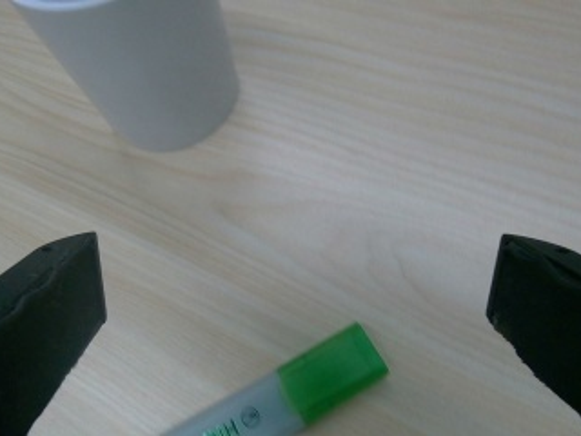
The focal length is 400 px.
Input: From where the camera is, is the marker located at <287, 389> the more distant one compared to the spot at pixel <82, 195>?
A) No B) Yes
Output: A)
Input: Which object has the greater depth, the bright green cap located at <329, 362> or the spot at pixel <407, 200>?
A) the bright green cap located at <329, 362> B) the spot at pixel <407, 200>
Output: B)
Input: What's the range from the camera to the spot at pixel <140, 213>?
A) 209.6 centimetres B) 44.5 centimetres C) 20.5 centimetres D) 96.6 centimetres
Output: C)
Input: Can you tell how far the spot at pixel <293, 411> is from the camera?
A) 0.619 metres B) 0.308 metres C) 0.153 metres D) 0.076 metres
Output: C)
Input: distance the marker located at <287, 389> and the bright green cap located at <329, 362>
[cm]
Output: 2.0 centimetres
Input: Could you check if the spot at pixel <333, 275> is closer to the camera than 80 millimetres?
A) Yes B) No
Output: B)
